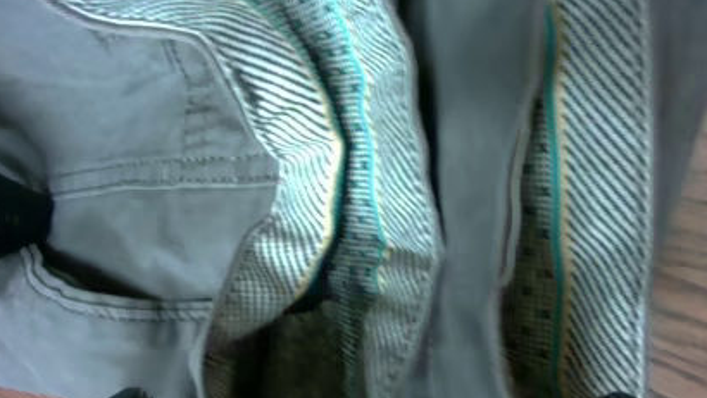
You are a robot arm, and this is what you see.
<question>Compare the depth of the point at column 525, row 216 and the point at column 240, row 88; which is closer to the camera?</question>
<answer>The point at column 525, row 216</answer>
<question>Given the point at column 147, row 80 and the point at column 638, row 271, return the one closer to the camera.</question>
<answer>The point at column 638, row 271</answer>
<question>Which has the larger distance to the camera, the point at column 268, row 68 or the point at column 642, row 219?</question>
<answer>The point at column 268, row 68</answer>
<question>Determine the distance from the point at column 147, row 80 to the point at column 638, row 271. Round it. Spell it out.</question>
<answer>Seventeen centimetres</answer>
<question>camera to the point at column 588, row 233 distance pls
Round it. Spell it out.</question>
<answer>Twelve centimetres</answer>
